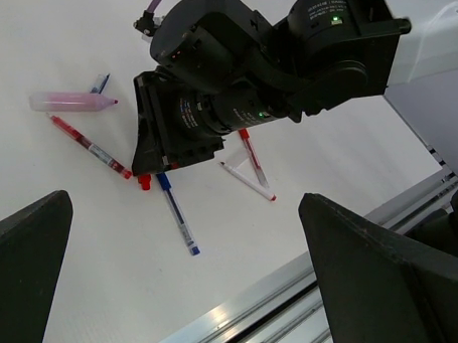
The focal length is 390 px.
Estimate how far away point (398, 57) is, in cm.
27.0
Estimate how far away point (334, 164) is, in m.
0.63
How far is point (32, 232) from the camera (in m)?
0.11
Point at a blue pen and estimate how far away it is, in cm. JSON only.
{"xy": [165, 184], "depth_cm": 46.9}
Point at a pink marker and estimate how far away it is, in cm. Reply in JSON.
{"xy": [42, 102], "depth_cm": 46.0}
